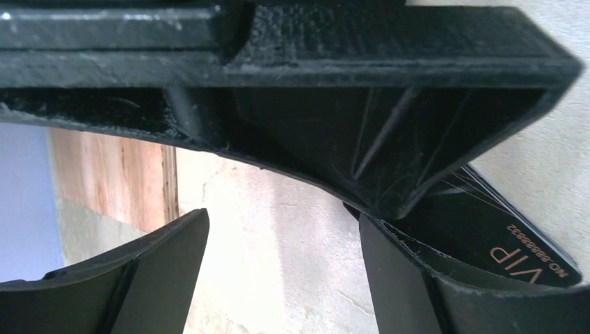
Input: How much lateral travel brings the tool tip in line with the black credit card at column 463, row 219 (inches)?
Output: Estimate: 3.1 in right.
